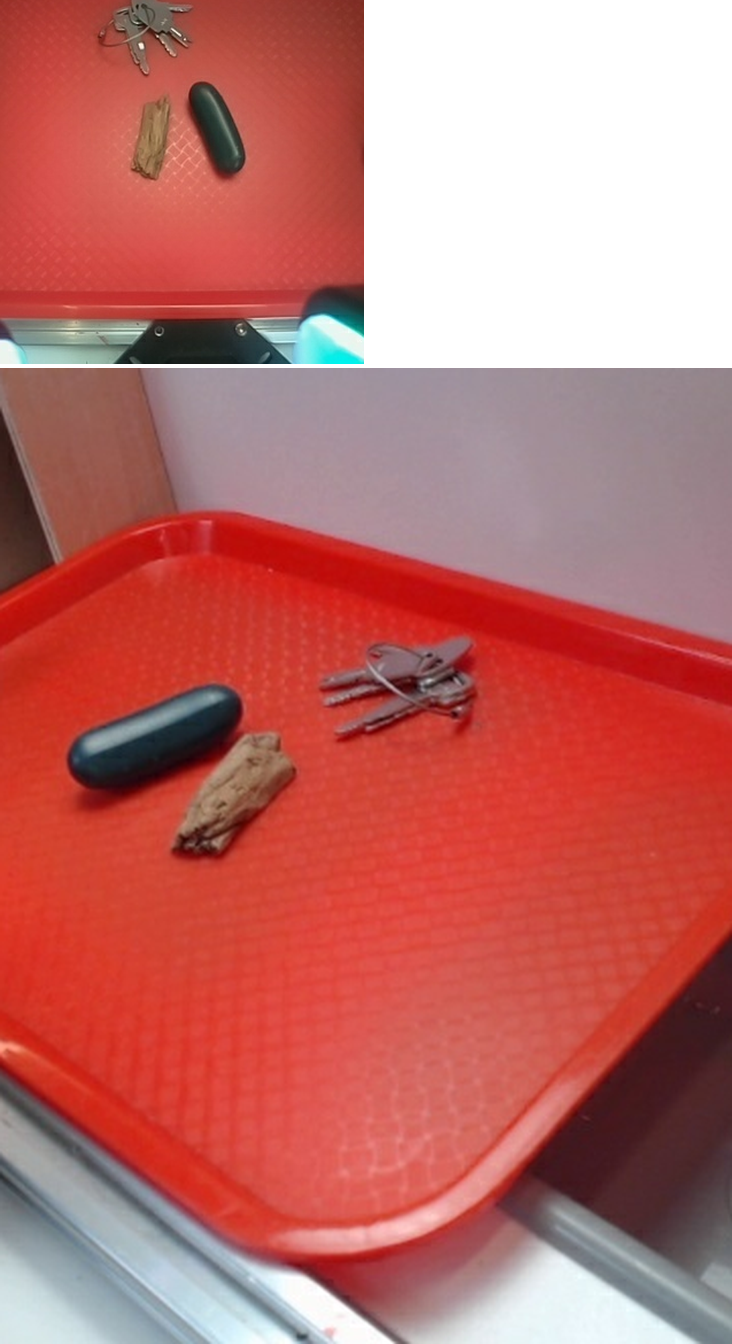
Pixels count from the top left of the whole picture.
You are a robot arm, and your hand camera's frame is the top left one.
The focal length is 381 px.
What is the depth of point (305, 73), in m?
0.303
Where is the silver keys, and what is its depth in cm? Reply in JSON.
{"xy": [148, 20], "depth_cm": 29.7}
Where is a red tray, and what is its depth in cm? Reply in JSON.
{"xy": [160, 275], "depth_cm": 28.4}
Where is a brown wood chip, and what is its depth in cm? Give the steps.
Pixel: (150, 138)
Edges: (145, 177), (161, 97)
Size in pixels = √((161 - 145)² + (177 - 97)²) = 82 px
Actual size ≈ 6.2 cm
Distance = focal length × actual size / size in pixels = 381 × 6.2 / 82 = 28.8 cm
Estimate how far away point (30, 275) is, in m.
0.283
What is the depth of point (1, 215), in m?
0.287
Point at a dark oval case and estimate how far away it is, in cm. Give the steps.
Pixel: (216, 126)
Edges: (198, 83), (236, 172)
Size in pixels = √((236 - 198)² + (172 - 83)²) = 97 px
Actual size ≈ 7.1 cm
Distance = focal length × actual size / size in pixels = 381 × 7.1 / 97 = 27.9 cm
